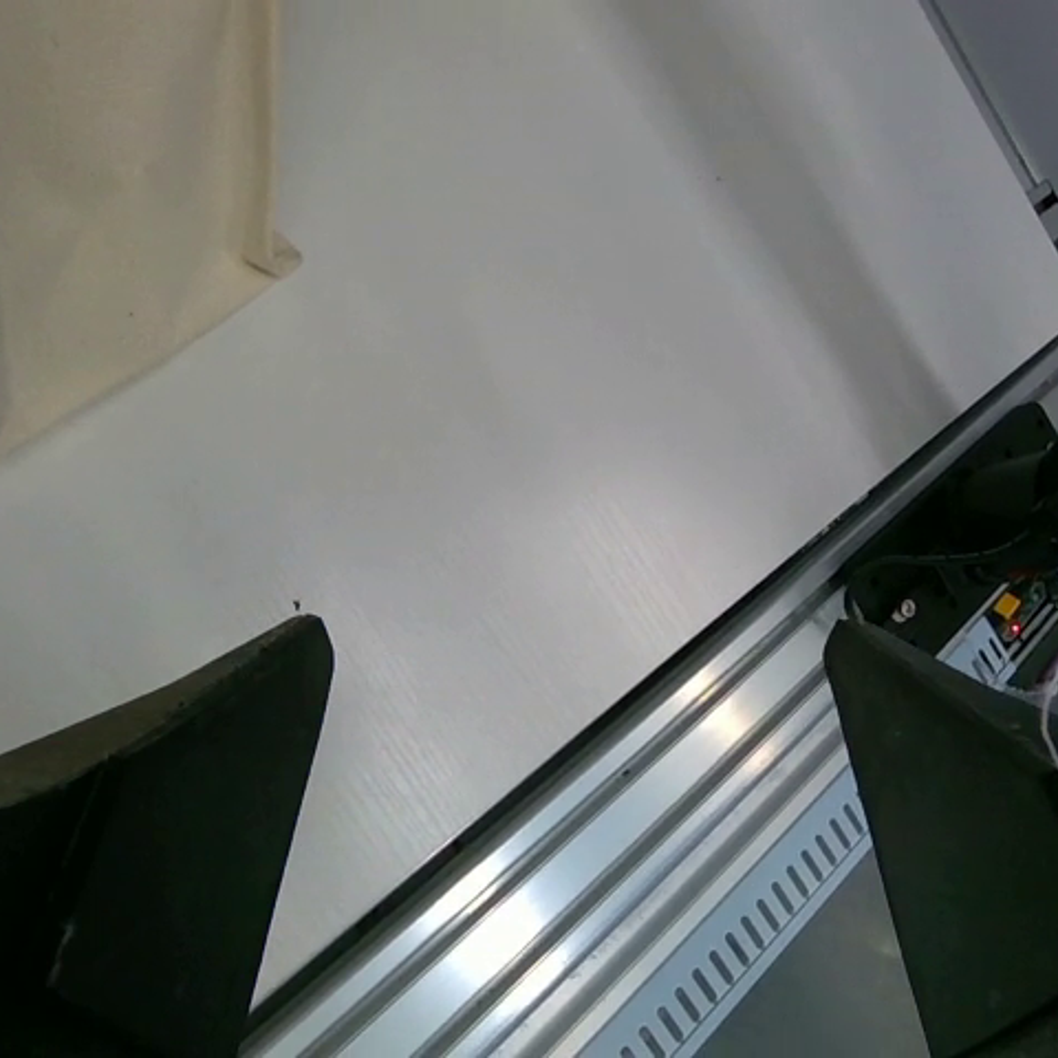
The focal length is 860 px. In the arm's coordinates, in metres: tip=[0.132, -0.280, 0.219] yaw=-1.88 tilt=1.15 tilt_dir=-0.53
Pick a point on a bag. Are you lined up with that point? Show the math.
Bag: at (80, 155)
Going straight down, the gripper lands at: (351, 694)
Gap right in the picture ≈ -0.102 m
Gap up in the picture ≈ 0.139 m
Picture right, in the arm's axes = (cos(yaw), sin(yaw)) = (cos(-1.88), sin(-1.88)) = (-0.304, -0.953)
Picture up, in the arm's axes = (-sin(yaw), cos(yaw)) = (0.953, -0.304)
Move = gap right · picture right + gap up · picture up = -0.102 · (-0.304, -0.953) + 0.139 · (0.953, -0.304) = (0.163, 0.055) m
Target = tip + move = (0.132, -0.280) + (0.163, 0.055) = (0.295, -0.225) m
Distance to move = √(0.163² + 0.055²) = 0.172 m
Lined up (within 0.02 m)? 0.172 ≥ 0.02, so no
